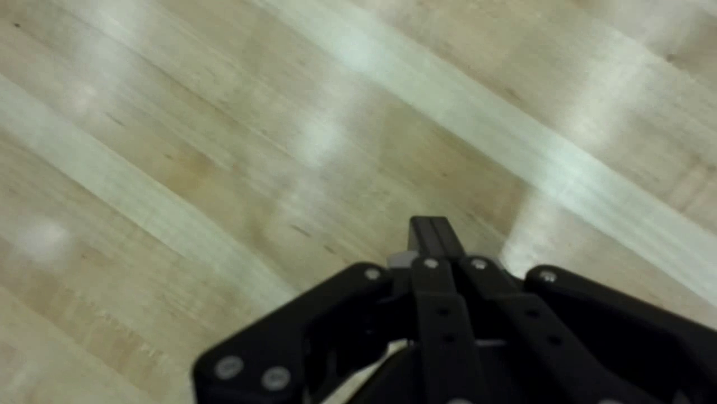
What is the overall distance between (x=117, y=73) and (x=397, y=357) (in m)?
0.220

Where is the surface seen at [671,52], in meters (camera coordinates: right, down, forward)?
(0.146, -0.070, 0.193)

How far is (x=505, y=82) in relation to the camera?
0.202 m

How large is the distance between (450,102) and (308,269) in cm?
11.4

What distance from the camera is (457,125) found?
0.678ft

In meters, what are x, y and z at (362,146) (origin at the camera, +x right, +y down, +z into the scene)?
(0.002, -0.029, 0.213)

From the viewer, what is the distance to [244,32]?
0.215 metres

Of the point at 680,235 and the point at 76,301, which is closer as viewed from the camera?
the point at 680,235

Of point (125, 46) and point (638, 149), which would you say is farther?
point (125, 46)

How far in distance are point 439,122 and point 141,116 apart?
0.161 metres

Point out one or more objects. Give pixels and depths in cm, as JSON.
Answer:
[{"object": "wooden counter", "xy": [196, 146], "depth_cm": 22.3}]

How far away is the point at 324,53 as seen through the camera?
0.211 m

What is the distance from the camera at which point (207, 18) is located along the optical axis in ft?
0.712

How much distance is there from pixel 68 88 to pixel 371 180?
0.177 metres

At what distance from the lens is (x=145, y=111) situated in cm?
22.5

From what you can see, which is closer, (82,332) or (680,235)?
(680,235)

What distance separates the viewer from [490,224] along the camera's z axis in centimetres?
20.9

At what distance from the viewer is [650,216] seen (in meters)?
0.200
